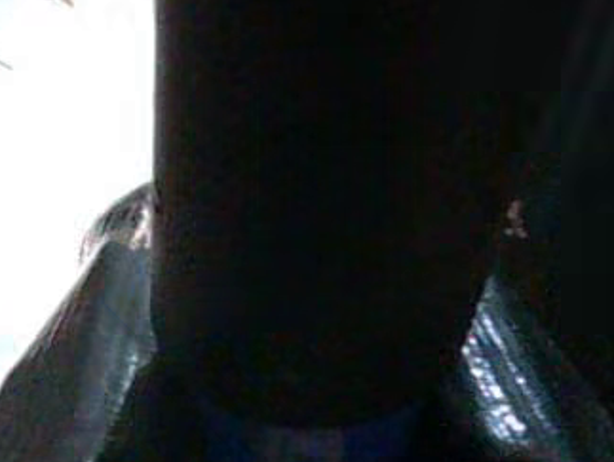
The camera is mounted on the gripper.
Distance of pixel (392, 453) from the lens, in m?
Maybe 0.065 meters.

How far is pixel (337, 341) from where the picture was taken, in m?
It's about 0.056 meters away.

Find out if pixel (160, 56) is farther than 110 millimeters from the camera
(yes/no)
no

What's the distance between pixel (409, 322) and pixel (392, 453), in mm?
approx 14 millimeters

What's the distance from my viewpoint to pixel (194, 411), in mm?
It's about 62 millimeters away.

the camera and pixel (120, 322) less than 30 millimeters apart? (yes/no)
no

